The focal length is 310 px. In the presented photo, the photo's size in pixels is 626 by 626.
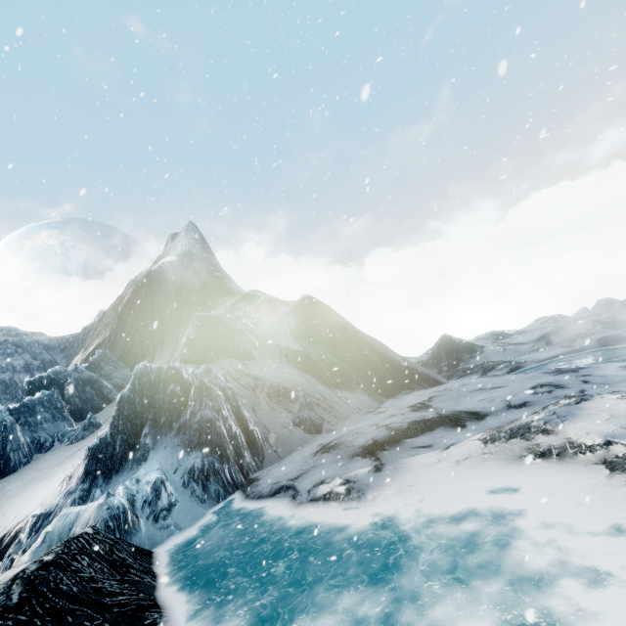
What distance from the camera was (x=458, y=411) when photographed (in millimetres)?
11375

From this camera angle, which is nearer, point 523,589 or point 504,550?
point 523,589

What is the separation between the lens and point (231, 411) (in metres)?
14.7

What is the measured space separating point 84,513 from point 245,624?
641cm

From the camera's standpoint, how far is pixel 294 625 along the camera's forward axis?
4352 millimetres

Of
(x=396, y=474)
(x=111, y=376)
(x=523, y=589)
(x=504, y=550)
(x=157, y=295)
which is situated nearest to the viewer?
(x=523, y=589)

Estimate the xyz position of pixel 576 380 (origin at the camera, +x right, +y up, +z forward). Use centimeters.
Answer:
(998, -257, 1185)

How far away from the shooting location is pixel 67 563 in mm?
5387

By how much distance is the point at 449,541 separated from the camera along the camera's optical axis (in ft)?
16.7

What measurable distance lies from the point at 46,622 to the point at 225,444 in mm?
8149

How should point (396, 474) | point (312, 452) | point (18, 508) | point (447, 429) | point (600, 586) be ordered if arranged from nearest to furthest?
point (600, 586), point (396, 474), point (447, 429), point (312, 452), point (18, 508)

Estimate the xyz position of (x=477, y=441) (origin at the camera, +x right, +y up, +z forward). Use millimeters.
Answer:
(4365, -3406, 8289)

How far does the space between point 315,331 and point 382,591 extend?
20533 millimetres

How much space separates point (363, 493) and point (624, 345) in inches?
763

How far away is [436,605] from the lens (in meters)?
3.97

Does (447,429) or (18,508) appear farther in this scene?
(18,508)

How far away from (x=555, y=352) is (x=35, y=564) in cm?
2717

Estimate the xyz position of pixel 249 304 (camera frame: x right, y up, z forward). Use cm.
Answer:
(-659, 87, 3269)

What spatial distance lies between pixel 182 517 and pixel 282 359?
13161mm

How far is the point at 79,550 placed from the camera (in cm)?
584

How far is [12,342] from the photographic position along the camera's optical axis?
61.8m

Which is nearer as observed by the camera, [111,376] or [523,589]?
[523,589]

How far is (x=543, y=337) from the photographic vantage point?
30.1 metres
